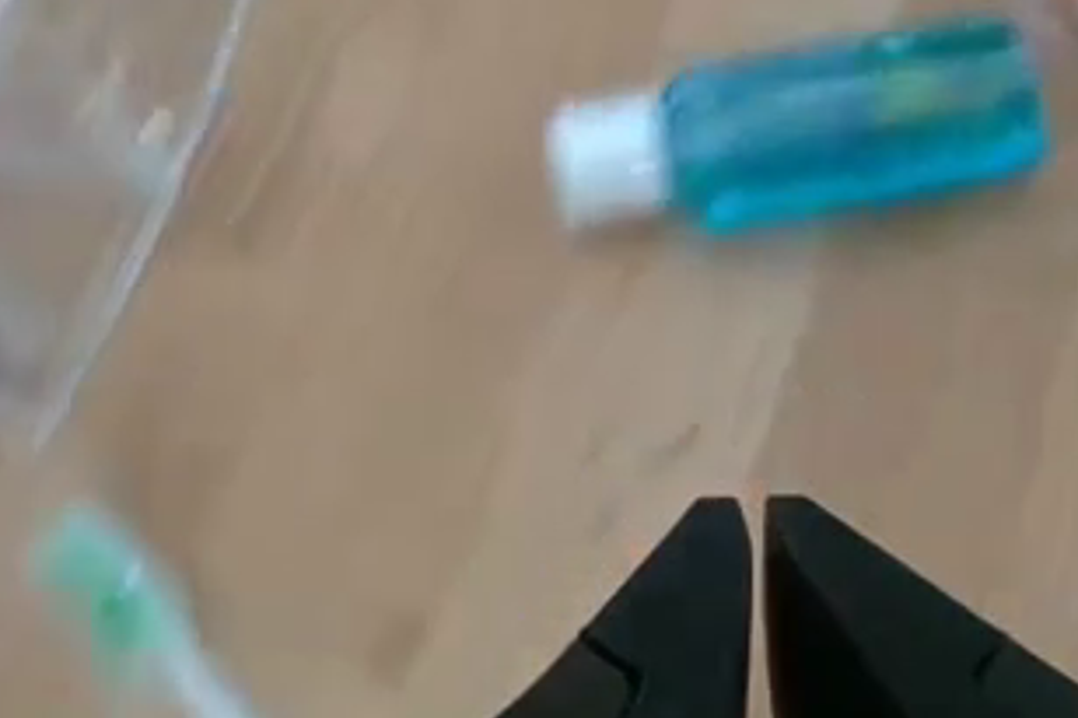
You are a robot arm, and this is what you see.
Question: the blue bottle how wide
(1) 14 millimetres
(2) 31 millimetres
Answer: (2)

Question: Tell me the distance between the camera and the green toothbrush.
(1) 200 millimetres
(2) 361 millimetres
Answer: (1)

Question: The blue bottle located at (859, 120) is how far from the green toothbrush located at (113, 586)?
(1) 255 millimetres
(2) 157 millimetres
(3) 414 millimetres
(4) 96 millimetres
Answer: (2)

Question: how long is the thing, the blue bottle
(1) 272 millimetres
(2) 156 millimetres
(3) 51 millimetres
(4) 90 millimetres
Answer: (4)

Question: Let me know the depth of the blue bottle.
(1) 292 millimetres
(2) 205 millimetres
(3) 143 millimetres
(4) 100 millimetres
Answer: (2)

